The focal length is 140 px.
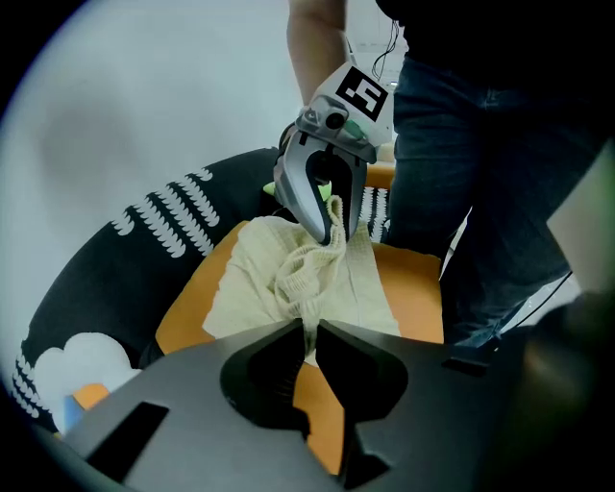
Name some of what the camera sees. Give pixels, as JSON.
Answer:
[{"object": "cream shorts", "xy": [253, 282]}]

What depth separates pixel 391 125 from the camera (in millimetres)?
122

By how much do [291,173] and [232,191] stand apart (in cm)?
41.4

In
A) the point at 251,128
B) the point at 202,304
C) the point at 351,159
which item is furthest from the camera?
the point at 251,128

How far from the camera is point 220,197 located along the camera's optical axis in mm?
403

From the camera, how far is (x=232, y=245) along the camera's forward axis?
32.1 cm

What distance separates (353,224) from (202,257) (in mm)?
412

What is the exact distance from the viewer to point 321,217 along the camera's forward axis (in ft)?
0.439

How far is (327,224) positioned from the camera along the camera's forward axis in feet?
0.450

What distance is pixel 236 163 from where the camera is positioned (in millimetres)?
459

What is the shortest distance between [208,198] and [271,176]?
0.310 meters

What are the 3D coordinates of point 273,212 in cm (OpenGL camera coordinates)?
(-15.2, 14.9, -60.3)

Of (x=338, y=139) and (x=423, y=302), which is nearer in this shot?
(x=338, y=139)

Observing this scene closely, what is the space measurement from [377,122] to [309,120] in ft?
0.241

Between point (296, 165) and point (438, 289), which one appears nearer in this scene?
point (296, 165)

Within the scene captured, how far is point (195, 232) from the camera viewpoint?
1.117 feet

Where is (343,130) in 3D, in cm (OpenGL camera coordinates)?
(3.6, 12.3, -12.6)

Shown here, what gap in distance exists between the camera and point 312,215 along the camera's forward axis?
5.15 inches
